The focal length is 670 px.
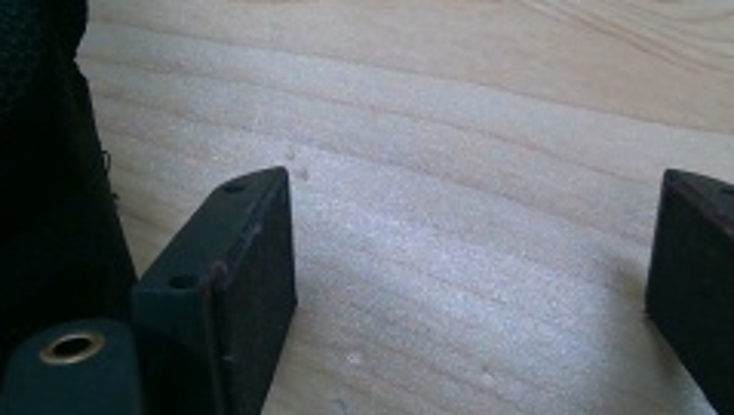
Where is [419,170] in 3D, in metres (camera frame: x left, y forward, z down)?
(-0.010, 0.127, -0.007)

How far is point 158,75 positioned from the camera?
141 mm

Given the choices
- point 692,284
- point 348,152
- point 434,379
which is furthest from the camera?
point 348,152

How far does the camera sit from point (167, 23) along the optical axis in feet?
0.482

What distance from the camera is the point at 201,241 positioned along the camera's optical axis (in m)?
0.077

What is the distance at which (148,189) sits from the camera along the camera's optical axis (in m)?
0.129

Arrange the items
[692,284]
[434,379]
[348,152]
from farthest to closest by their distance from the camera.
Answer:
1. [348,152]
2. [434,379]
3. [692,284]

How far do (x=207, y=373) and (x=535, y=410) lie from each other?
0.059 meters

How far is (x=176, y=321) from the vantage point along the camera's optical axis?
2.65 inches

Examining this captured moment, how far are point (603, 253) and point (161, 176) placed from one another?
83 mm

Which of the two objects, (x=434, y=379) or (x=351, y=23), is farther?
(x=351, y=23)

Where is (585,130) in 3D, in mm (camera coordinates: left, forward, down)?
(-43, 128, -15)

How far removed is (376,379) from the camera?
0.110 metres

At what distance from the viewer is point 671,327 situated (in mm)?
100

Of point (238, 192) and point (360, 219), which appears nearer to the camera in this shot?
point (238, 192)

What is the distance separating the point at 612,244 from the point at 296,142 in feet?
0.205

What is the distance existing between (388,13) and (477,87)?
0.027 meters

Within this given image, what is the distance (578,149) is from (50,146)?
0.090 meters

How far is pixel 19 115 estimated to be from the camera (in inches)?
3.24

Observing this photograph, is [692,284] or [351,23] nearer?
[692,284]

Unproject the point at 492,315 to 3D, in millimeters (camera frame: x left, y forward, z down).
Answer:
(-22, 113, 18)

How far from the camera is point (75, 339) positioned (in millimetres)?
67

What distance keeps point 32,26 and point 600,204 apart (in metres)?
0.094
